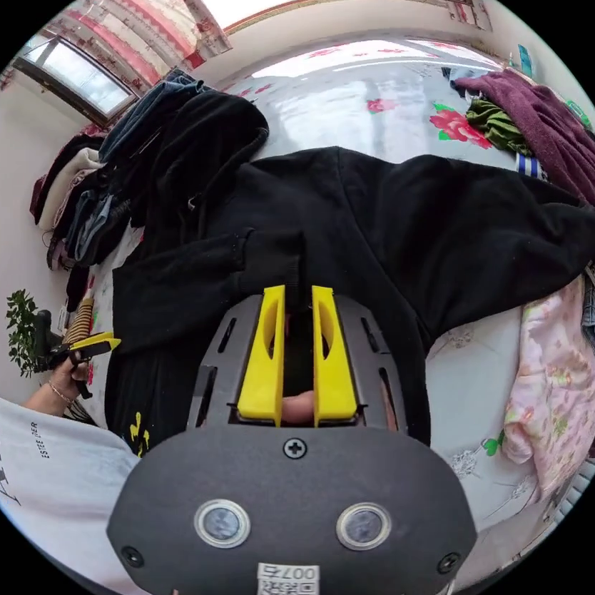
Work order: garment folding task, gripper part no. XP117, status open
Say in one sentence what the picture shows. It shows a gripper with yellow jaws over a black hoodie laid out on a floral-patterned surface among piles of clothes.
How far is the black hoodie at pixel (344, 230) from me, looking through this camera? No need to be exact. 0.20 meters
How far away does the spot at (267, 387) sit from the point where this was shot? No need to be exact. 0.07 meters
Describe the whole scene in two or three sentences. A black hoodie is spread out on a pale surface with a red floral pattern, with other clothes piled to the left and right. A dark gripper with yellow jaws is in the foreground, and a hand at the left holds another black and yellow device. A window and patterned curtains are visible at the top left.
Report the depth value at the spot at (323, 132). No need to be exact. 0.29 meters
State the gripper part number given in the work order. XP117
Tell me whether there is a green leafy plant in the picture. Yes, there is.
